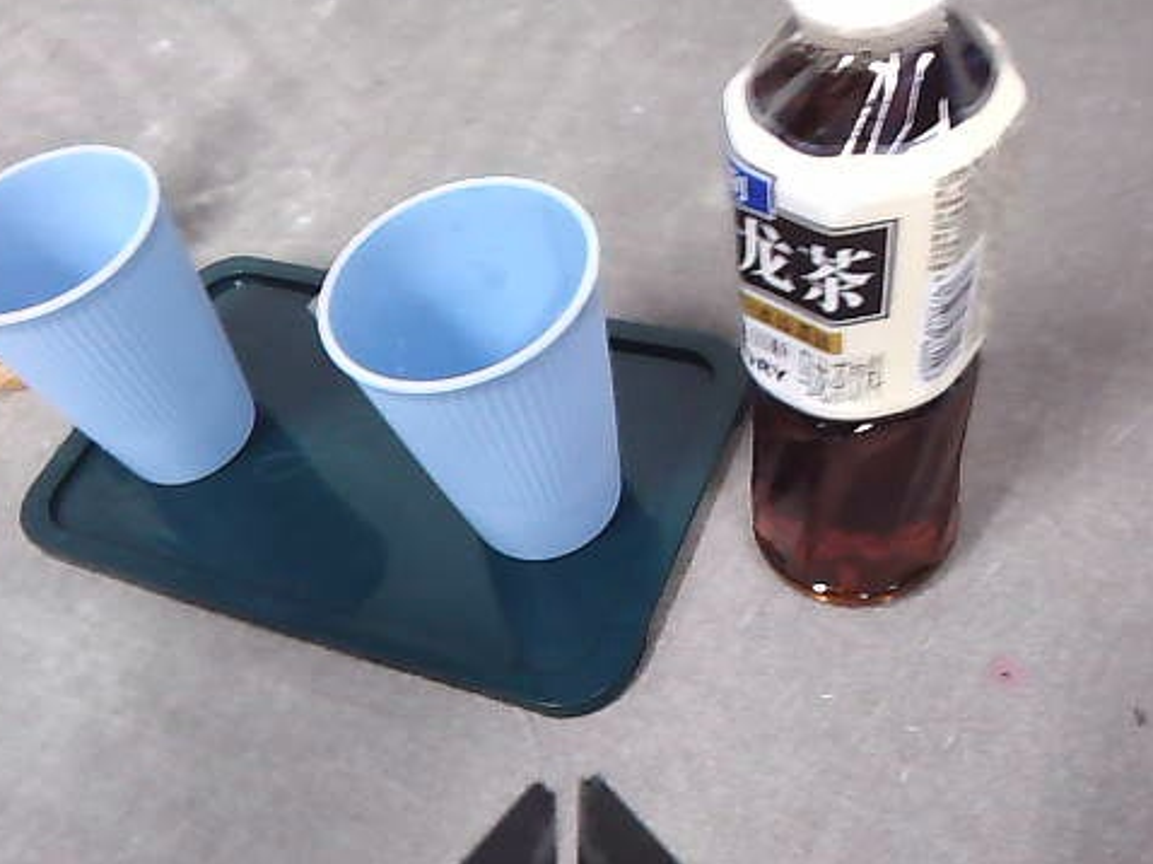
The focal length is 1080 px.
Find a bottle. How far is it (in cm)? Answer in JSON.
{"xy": [871, 114], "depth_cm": 21.7}
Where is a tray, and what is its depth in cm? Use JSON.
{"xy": [319, 536], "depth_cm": 40.9}
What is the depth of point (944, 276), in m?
0.249
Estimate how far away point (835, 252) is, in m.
0.237
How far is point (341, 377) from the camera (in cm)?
45.0
